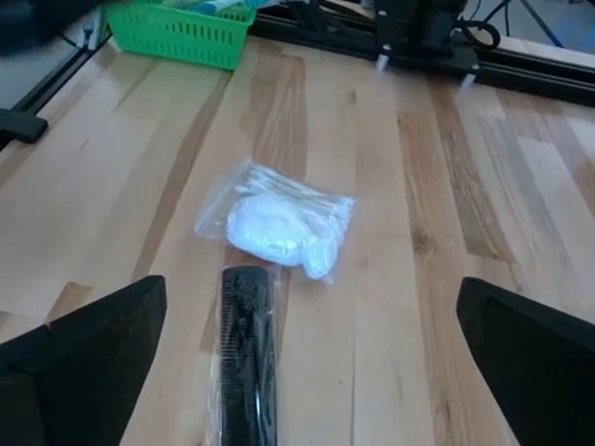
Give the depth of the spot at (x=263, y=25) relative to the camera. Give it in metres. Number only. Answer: 0.488
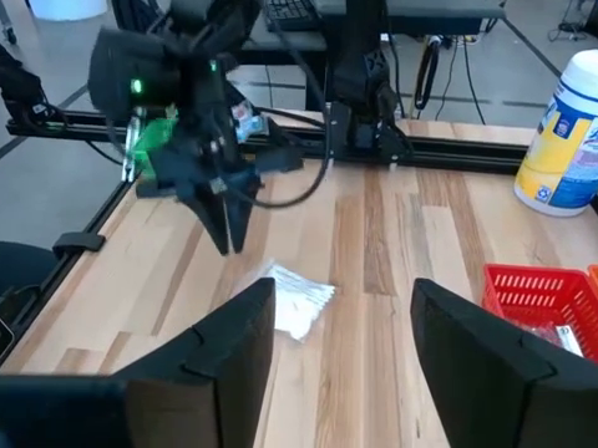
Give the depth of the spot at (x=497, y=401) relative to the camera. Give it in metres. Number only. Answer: 0.065
